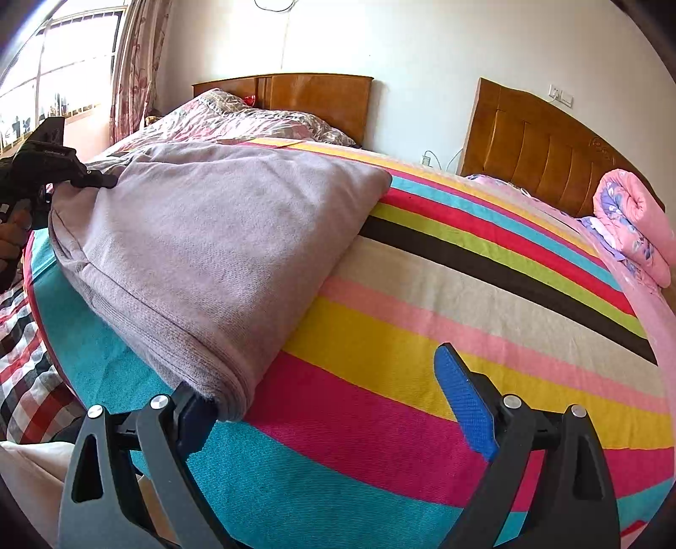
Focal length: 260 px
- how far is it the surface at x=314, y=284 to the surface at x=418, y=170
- 16.2 inches
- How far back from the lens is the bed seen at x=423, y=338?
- 6.1 inches
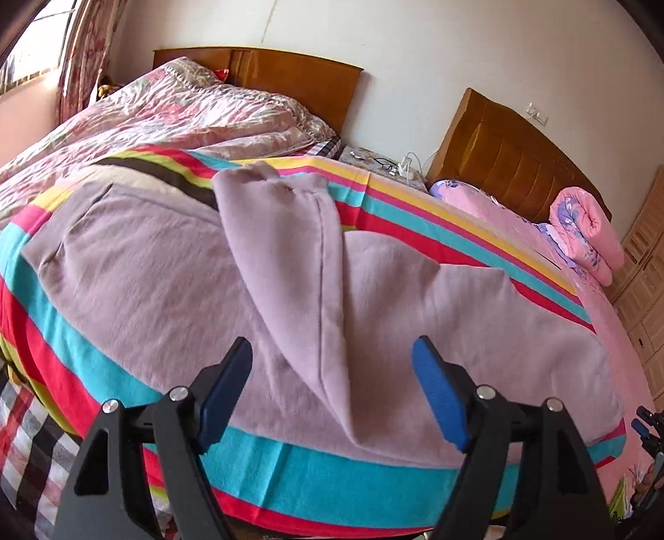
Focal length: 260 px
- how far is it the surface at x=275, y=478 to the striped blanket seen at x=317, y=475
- 1.2 inches
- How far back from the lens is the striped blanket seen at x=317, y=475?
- 5.5 inches
